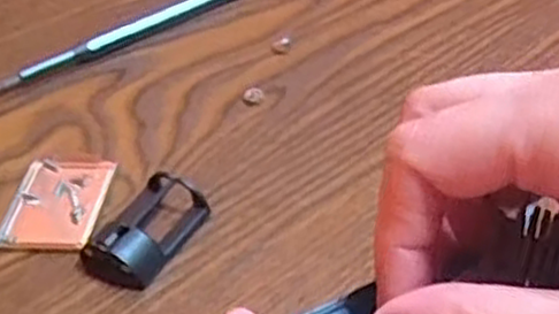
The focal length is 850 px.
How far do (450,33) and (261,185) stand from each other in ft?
0.453

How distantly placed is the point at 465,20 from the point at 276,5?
101 millimetres

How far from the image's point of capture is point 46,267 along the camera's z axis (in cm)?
33.9

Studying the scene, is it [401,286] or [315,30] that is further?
[315,30]

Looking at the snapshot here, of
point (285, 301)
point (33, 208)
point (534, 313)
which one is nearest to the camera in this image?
point (534, 313)

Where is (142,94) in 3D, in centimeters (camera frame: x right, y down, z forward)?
(-6.4, -2.9, 41.0)

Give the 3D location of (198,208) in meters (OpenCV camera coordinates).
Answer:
(-0.032, 0.020, 0.348)

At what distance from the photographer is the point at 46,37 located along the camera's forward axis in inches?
17.55

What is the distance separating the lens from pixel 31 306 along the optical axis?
32.7 centimetres

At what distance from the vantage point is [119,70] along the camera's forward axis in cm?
42.4

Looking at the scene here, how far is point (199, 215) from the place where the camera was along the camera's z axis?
34.7cm

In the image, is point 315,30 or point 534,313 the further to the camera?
point 315,30

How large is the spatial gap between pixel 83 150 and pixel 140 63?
6.1 centimetres

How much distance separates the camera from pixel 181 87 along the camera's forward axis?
412 millimetres

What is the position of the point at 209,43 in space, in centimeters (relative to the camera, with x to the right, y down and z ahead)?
(-3.4, -5.7, 43.3)

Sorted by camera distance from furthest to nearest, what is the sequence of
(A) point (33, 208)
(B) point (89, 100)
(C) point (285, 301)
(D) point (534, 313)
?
1. (B) point (89, 100)
2. (A) point (33, 208)
3. (C) point (285, 301)
4. (D) point (534, 313)

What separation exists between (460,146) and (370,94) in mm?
236

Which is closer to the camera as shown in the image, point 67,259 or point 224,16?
point 67,259

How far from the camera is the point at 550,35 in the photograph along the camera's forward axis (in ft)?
1.391

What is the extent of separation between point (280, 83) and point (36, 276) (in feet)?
0.466

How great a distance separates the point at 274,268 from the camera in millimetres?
332

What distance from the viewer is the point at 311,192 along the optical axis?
359mm
